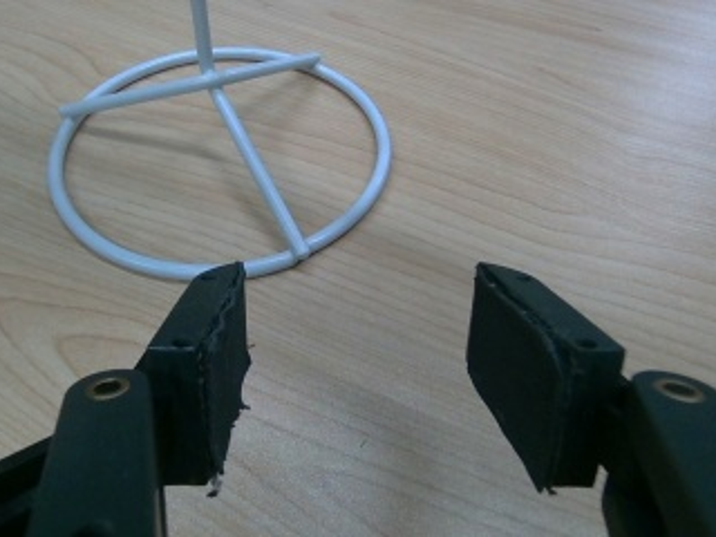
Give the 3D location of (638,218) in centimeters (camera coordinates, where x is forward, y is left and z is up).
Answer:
(19.3, -10.6, 1.9)

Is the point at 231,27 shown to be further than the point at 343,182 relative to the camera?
Yes

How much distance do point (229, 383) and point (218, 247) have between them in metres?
0.093

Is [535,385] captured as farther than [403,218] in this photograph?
No

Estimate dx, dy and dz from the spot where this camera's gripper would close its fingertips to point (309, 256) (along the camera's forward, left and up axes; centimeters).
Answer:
(5.4, 1.6, 1.1)

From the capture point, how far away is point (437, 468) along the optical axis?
5.14 inches

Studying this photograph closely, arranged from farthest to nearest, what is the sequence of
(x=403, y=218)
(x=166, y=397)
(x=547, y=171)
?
(x=547, y=171) > (x=403, y=218) > (x=166, y=397)

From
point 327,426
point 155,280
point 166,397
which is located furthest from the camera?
point 155,280

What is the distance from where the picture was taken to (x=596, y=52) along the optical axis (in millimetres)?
263

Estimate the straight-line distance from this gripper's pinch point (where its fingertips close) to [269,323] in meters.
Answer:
0.048

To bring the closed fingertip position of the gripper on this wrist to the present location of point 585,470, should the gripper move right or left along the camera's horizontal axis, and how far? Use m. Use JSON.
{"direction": "right", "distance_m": 0.035}

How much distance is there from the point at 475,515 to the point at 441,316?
5.8cm

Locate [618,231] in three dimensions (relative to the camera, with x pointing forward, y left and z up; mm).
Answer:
(188, -96, 14)

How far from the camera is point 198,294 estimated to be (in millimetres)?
84

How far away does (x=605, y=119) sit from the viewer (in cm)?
22.8

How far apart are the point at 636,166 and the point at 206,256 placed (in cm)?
17.7

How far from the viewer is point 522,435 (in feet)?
0.272

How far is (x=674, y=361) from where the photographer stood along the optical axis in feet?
0.516

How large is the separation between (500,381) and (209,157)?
148 millimetres

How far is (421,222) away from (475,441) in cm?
7.9

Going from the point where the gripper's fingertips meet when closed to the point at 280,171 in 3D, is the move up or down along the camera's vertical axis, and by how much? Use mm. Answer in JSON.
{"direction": "up", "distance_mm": 45}

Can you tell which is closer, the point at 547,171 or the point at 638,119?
the point at 547,171

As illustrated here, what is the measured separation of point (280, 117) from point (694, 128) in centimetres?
18.5

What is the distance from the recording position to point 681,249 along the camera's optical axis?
7.29 inches

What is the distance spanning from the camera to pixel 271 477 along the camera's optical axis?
12.5 centimetres

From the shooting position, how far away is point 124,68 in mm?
222

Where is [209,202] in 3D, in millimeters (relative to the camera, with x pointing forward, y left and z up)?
(178, 56, 25)
